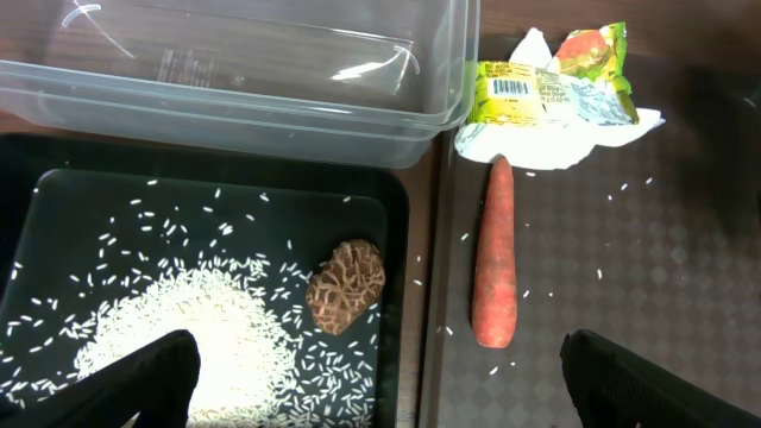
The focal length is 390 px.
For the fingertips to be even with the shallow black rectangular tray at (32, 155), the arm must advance 173 millimetres.
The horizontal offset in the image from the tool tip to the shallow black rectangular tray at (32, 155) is 232 millimetres to the left.
